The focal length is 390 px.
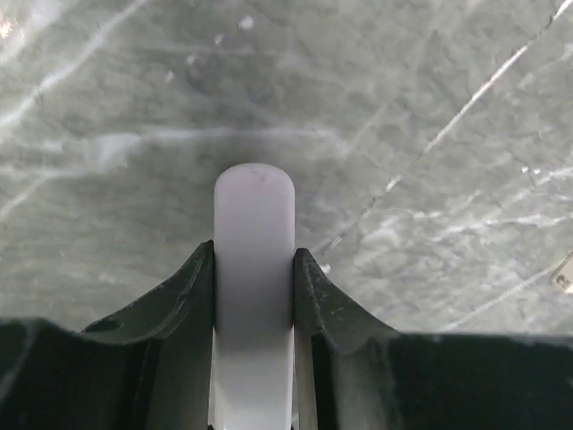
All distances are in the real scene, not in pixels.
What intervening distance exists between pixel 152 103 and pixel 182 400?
0.300 feet

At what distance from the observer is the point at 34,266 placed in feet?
0.486

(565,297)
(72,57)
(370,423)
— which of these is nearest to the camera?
(370,423)

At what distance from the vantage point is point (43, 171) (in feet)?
0.417

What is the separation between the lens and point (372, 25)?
136 mm

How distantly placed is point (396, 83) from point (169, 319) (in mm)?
124

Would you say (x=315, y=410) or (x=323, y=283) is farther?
(x=323, y=283)

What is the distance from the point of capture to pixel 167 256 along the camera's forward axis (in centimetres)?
16.7

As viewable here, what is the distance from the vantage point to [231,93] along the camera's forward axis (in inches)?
5.25

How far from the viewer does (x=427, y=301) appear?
0.267 meters

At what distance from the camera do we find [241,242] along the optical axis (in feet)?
0.424

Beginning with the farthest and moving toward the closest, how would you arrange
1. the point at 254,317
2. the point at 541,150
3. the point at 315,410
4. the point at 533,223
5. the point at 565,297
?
the point at 565,297, the point at 533,223, the point at 541,150, the point at 254,317, the point at 315,410

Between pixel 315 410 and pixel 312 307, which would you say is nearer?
pixel 315 410

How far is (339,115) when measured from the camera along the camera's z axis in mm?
153

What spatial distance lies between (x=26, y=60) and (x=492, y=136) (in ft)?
0.629

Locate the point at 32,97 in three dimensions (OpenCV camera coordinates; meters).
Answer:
(-0.076, -0.035, 0.113)

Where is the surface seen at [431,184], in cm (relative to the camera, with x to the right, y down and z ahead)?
(7.2, -1.5, 19.6)

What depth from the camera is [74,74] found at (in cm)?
11.3

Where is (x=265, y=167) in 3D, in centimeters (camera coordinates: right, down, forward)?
(-0.7, -1.6, 13.2)

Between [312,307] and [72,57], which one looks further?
[72,57]

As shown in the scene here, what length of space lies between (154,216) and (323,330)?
100mm

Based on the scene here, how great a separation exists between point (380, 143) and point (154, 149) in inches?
3.67

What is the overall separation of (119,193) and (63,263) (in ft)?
0.129
